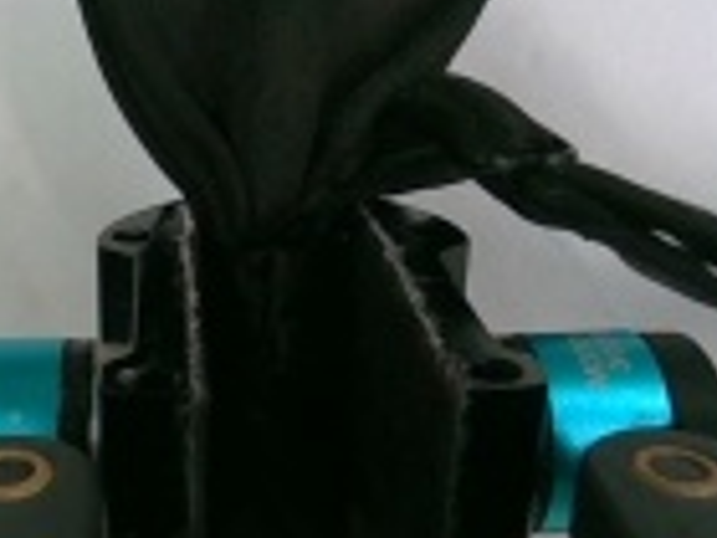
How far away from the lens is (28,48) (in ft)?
0.48

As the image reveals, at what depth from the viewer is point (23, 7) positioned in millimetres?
148

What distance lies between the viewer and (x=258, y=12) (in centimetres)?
8.5

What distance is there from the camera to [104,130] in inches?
5.73

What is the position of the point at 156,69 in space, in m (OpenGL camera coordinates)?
(-0.016, 0.015, -0.085)

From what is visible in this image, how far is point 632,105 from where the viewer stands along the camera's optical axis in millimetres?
155

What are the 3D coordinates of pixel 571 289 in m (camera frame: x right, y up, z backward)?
(0.025, -0.002, -0.143)

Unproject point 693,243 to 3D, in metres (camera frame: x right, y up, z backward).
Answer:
(0.035, 0.003, -0.126)

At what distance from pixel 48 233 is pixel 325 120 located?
6.7cm

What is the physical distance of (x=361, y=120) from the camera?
0.09 meters

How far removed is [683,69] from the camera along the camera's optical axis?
0.513 ft

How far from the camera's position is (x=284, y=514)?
8.4 cm

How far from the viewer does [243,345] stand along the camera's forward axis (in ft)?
0.28
